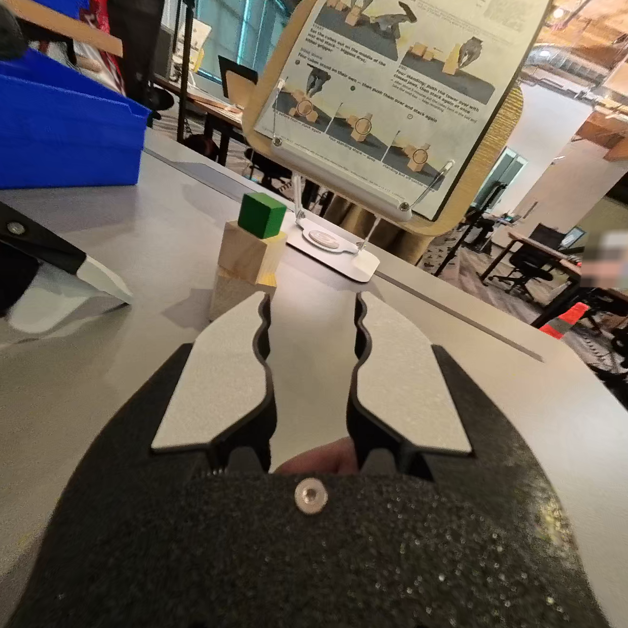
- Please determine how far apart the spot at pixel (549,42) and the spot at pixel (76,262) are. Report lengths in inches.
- ~248.2 inches
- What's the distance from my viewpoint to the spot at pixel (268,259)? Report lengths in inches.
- ~8.7 inches
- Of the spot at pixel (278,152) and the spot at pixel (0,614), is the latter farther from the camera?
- no
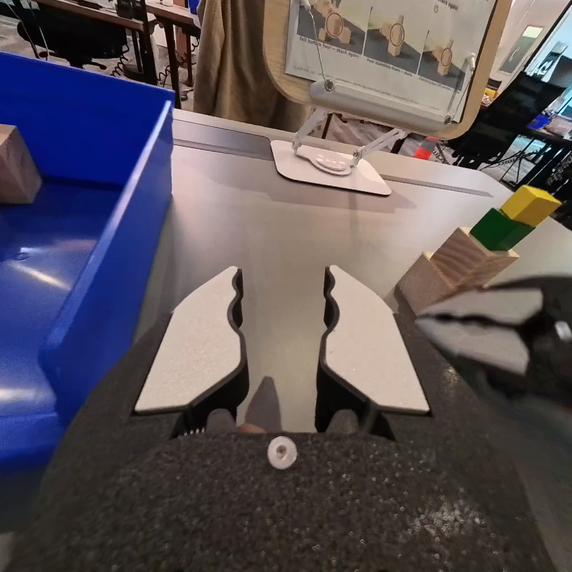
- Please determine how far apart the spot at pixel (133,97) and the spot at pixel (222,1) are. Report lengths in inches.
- ~52.5 inches
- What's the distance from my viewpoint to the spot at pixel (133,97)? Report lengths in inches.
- ~9.2 inches
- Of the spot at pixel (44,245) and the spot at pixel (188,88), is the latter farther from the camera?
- yes
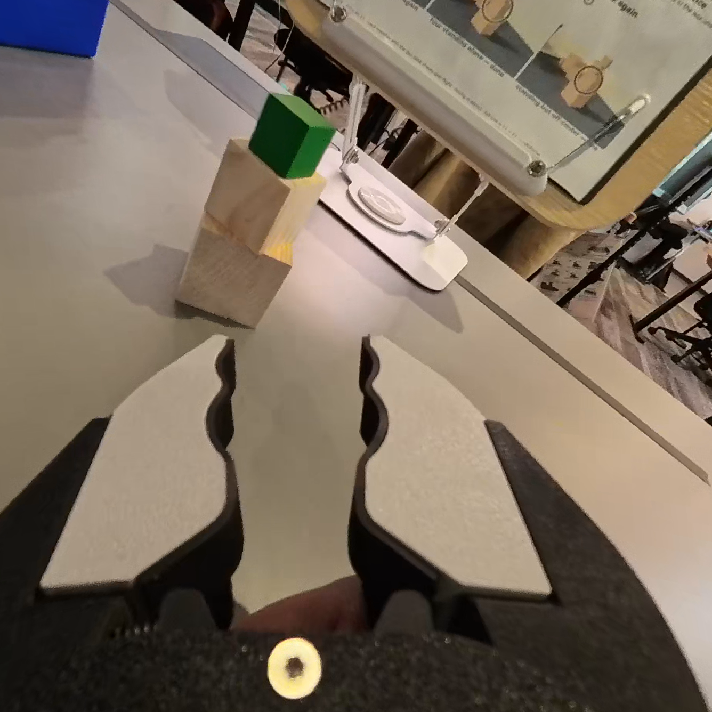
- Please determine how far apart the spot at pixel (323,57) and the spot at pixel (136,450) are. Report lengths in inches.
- ~114.1 inches
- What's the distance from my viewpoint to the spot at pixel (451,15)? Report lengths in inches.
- ~13.9 inches
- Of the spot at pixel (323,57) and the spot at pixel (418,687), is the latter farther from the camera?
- no
